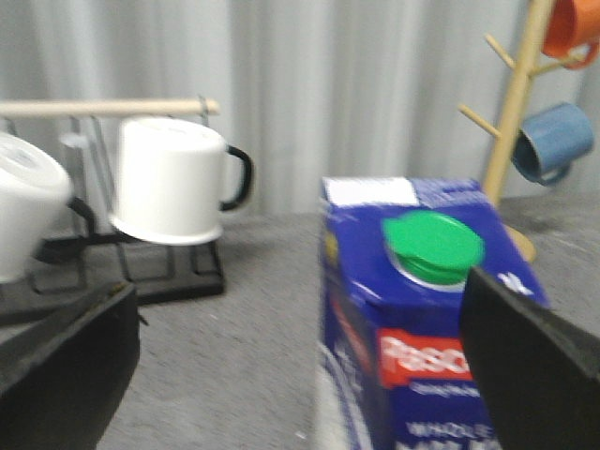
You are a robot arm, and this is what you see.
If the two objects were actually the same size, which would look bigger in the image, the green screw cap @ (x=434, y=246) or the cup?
The green screw cap
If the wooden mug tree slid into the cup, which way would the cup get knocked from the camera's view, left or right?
Left
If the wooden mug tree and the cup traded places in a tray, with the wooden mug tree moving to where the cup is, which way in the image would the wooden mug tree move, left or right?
Left
